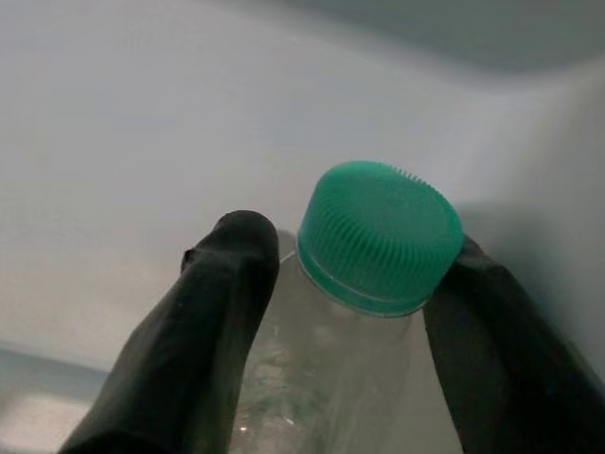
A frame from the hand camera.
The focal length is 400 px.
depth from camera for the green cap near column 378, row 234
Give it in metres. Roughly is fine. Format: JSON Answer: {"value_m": 0.07}
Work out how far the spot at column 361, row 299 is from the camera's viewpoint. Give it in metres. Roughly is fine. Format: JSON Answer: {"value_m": 0.08}
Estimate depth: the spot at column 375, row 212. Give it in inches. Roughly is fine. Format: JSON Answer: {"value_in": 3}
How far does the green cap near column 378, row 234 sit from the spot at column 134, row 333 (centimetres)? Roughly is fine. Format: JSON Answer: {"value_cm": 4}
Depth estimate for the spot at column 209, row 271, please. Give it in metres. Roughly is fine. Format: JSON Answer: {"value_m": 0.07}
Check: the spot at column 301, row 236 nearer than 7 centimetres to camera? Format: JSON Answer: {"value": false}
